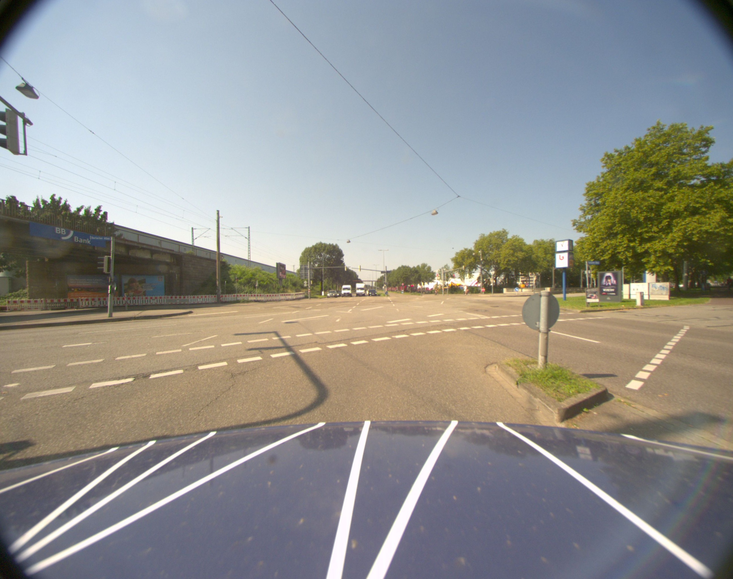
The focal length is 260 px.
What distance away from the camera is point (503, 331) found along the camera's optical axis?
943 cm

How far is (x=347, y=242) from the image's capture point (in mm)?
34606

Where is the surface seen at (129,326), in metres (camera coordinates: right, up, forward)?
(-11.32, -1.61, 12.20)

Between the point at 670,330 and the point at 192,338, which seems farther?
the point at 670,330

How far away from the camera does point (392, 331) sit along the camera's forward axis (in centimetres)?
958

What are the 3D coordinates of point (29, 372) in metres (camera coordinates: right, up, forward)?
(-7.22, -1.71, 5.49)

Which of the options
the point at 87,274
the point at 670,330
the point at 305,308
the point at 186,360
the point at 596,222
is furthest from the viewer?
the point at 596,222

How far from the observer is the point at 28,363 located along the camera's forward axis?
20.4 feet

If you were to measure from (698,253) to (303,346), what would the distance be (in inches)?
1810

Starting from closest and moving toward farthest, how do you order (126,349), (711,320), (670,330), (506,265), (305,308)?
(126,349) → (670,330) → (711,320) → (305,308) → (506,265)

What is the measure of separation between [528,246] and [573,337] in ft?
244

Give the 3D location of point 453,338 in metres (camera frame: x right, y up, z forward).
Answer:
(2.72, -1.47, 8.19)

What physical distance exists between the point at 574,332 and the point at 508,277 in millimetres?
77661

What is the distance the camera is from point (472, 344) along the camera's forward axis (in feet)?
24.1

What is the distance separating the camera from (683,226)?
22.0 meters

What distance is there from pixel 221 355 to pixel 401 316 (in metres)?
9.32

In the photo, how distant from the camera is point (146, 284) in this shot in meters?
29.2

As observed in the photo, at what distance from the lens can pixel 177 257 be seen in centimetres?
3177

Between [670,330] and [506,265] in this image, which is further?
[506,265]

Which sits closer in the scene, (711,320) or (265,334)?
(265,334)

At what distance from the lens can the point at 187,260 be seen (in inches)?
1281

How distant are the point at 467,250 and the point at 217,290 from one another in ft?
194

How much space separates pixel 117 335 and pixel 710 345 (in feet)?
63.2
